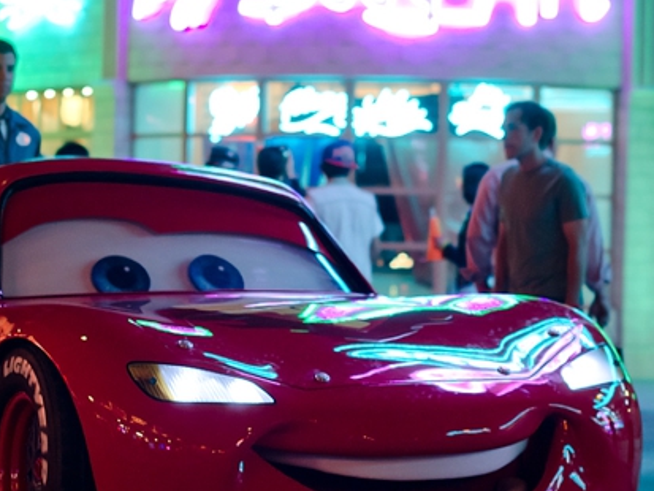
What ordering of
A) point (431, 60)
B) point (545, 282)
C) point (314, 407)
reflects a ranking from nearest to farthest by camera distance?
point (314, 407) → point (545, 282) → point (431, 60)

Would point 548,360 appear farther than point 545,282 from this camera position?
No

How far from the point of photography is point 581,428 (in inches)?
244

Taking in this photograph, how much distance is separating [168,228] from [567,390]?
1.61m

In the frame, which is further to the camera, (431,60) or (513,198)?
(431,60)

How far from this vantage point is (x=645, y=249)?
24.1 m

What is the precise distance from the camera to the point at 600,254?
1008 centimetres

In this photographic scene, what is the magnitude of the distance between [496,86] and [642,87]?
1.61m

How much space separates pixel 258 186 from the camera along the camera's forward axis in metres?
7.44

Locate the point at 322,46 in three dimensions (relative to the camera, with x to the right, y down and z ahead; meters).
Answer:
(-0.05, -2.10, 23.26)

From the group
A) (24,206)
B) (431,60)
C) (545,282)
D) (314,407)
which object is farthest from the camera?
(431,60)

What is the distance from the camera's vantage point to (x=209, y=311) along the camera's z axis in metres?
6.16

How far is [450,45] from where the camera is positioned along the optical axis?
23.3 metres

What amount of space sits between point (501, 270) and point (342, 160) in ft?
8.07

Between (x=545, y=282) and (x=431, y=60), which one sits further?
(x=431, y=60)

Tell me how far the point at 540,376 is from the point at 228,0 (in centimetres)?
1772

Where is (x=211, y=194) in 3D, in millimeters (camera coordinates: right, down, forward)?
(-386, -172, 7316)

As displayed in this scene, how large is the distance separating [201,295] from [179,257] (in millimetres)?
363

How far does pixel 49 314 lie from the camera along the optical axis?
607 centimetres

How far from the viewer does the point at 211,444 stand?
569cm

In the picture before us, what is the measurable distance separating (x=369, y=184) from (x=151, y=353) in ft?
57.8

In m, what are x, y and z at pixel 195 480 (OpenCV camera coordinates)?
(-0.34, 0.61, 5.70)

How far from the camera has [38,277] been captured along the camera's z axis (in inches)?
270
